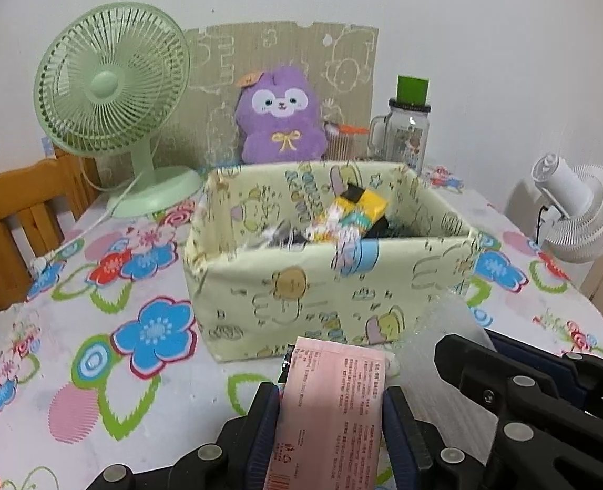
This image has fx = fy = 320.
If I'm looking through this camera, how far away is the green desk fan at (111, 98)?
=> 32.2 centimetres
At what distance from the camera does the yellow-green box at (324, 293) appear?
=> 19.6 centimetres
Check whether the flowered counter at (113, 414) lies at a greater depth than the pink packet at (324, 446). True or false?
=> true
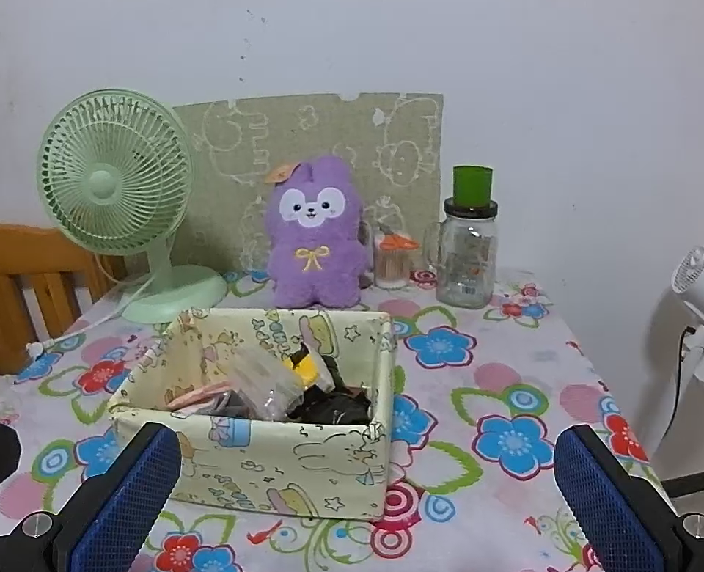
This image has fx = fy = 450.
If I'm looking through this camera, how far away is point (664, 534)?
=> 5.8 centimetres
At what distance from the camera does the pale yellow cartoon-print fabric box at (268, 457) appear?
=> 27.4 centimetres
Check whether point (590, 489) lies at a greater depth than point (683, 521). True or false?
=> true
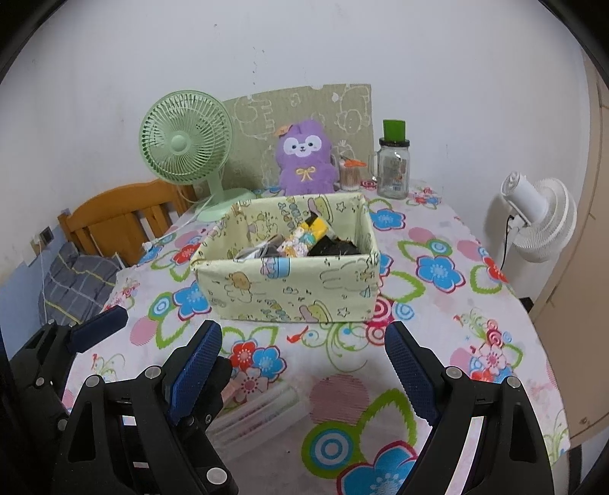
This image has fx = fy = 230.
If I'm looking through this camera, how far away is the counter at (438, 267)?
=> 31.8 centimetres
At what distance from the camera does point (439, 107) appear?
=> 46.5 centimetres
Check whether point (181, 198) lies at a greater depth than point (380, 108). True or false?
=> true
